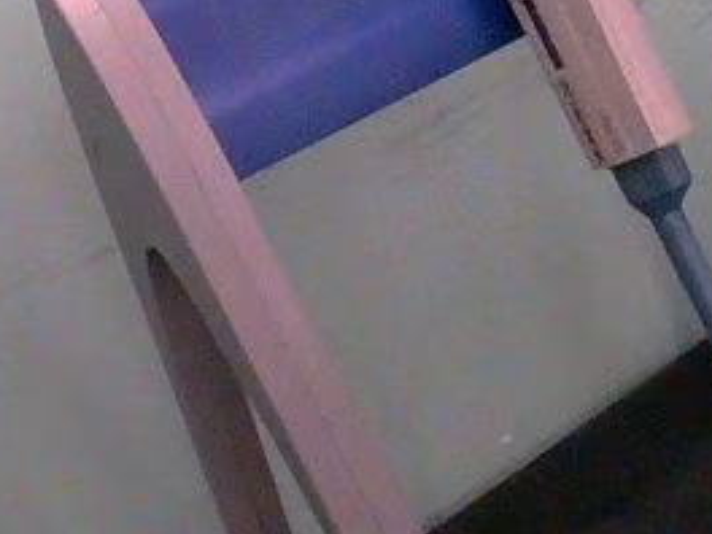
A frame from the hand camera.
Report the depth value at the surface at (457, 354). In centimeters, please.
Roughly 45.8 cm.

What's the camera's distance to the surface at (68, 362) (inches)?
Roughly 15.3 in.

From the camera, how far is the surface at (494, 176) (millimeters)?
Roughly 455 mm.

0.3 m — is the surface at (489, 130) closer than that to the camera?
No.

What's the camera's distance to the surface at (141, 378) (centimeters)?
Roughly 40.5 cm.

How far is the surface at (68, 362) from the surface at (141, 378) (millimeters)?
Roughly 30 mm.

